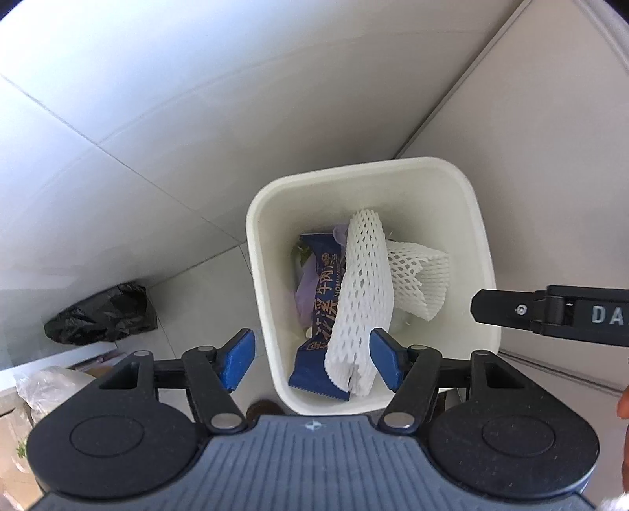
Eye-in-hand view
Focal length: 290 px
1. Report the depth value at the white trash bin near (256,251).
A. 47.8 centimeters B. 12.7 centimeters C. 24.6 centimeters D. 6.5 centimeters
C
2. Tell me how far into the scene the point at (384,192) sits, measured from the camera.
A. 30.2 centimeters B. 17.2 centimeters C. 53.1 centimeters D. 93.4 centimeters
A
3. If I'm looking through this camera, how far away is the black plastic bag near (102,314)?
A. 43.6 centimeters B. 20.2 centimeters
A
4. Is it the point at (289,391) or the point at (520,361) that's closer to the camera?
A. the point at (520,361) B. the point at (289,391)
B
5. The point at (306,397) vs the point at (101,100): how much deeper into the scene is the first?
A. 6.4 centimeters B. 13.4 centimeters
B
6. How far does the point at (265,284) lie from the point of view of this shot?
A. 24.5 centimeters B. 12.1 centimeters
A
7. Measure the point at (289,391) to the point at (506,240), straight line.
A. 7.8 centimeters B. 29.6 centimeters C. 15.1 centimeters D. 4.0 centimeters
B
